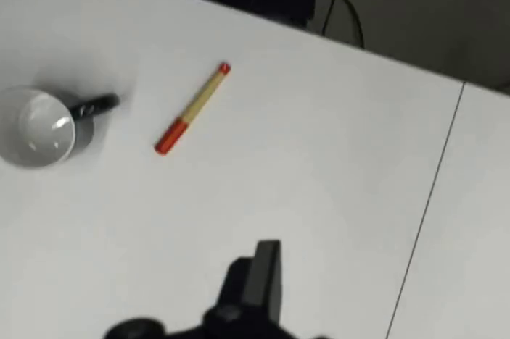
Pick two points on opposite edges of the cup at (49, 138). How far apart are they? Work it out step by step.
Physical size ≈ 8.1 cm
Edges: (48, 166), (53, 95)
Size in pixels = √((53 − 48)² + (166 − 95)²) = 71 px
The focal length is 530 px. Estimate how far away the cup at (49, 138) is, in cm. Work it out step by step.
Depth = focal length × physical size ÷ size in pixels = 530 × 8.1 ÷ 71 = 60.5 cm
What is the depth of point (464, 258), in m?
0.737
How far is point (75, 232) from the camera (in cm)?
62.7
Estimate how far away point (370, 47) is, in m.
1.409
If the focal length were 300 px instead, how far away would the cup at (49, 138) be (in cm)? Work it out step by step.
Depth = focal length × physical size ÷ size in pixels = 300 × 8.1 ÷ 71 = 34.2 cm
